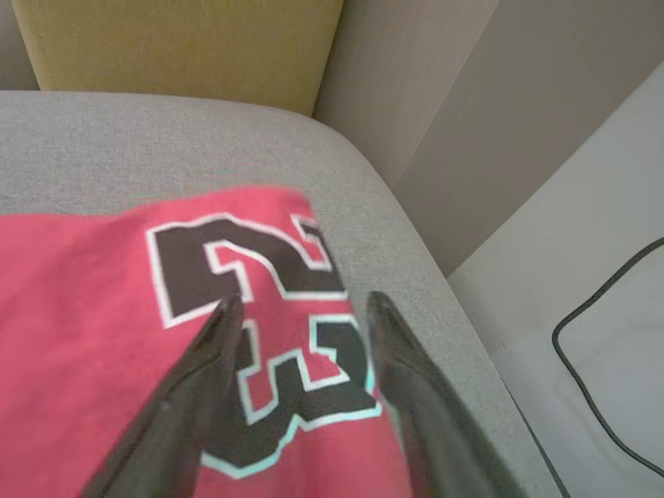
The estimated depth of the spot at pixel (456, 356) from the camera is 19.6 centimeters.
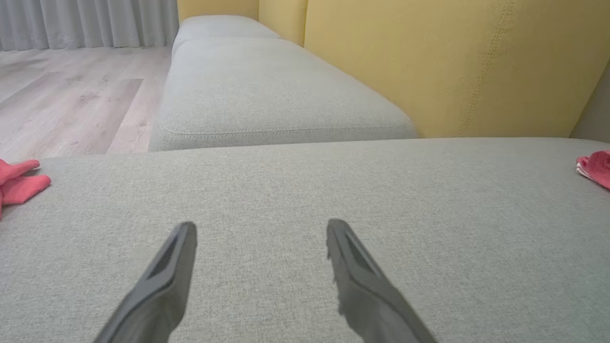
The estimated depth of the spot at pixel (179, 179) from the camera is 36.2 centimeters.
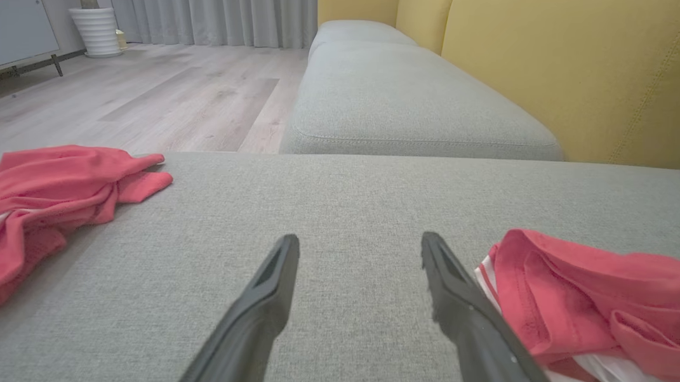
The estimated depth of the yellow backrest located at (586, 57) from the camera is 59.9 centimeters.
